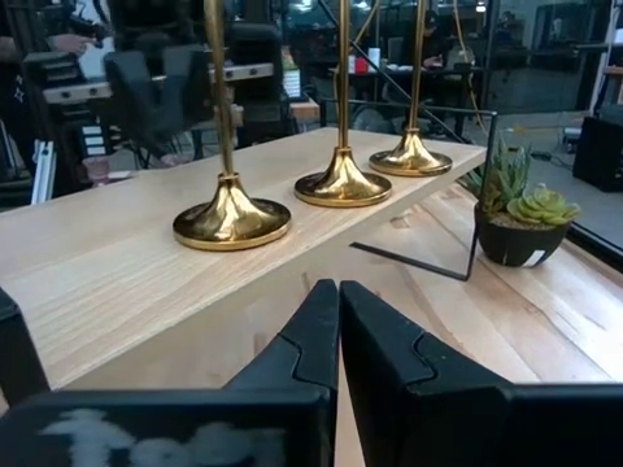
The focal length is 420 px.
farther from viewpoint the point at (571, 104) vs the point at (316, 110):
point at (571, 104)
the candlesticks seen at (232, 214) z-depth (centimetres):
22
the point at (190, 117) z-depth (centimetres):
30
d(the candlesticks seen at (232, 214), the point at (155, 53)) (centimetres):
17
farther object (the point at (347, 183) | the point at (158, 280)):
point at (347, 183)
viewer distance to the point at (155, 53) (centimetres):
31
